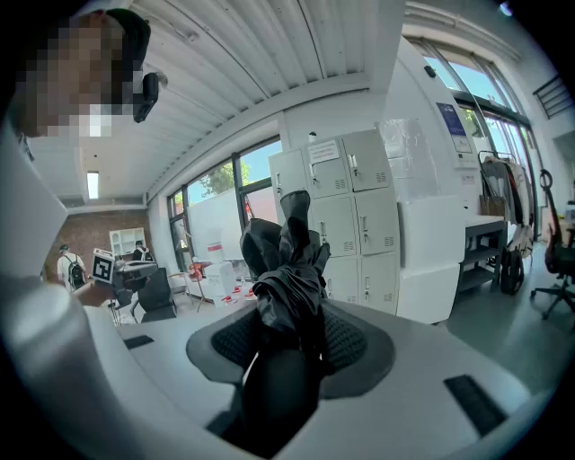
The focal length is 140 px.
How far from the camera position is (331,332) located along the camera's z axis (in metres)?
0.08

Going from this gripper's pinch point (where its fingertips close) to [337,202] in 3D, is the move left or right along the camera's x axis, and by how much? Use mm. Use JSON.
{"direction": "right", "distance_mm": 366}

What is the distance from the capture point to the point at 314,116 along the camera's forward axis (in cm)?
136.4

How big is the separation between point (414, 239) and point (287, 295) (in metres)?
1.11

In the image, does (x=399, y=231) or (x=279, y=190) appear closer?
(x=399, y=231)

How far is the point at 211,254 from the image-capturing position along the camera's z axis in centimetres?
179.5

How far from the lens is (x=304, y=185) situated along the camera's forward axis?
1040 mm

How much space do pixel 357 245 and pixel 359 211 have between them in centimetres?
25.4

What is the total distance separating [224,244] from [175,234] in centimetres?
209.4

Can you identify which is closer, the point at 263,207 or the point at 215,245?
the point at 215,245

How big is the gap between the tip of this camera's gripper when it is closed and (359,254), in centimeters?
100.8

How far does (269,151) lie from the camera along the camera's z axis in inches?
77.62

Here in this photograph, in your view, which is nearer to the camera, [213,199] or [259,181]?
[259,181]

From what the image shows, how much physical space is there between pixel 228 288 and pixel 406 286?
6.835ft

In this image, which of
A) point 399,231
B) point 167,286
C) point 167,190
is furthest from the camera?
point 167,190

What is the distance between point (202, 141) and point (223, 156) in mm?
473

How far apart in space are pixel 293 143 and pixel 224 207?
167.1 cm

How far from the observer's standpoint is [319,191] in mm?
1003

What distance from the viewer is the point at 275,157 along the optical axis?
43.18 inches

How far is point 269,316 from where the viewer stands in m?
0.09

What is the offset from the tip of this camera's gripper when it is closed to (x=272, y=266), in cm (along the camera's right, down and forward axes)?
(-0.9, -1.9, 2.2)

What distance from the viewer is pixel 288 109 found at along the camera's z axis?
1.46 metres

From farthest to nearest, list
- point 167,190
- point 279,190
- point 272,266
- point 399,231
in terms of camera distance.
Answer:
point 167,190 → point 279,190 → point 399,231 → point 272,266

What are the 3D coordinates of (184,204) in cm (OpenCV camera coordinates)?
(-258.4, -66.0, 284.2)

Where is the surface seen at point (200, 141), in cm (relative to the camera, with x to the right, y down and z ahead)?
(-157.3, -159.9, 190.6)

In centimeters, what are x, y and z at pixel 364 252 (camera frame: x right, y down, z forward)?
(56.1, 16.4, 93.0)

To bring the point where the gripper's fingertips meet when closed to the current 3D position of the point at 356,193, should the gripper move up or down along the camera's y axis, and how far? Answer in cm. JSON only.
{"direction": "up", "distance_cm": 32.5}
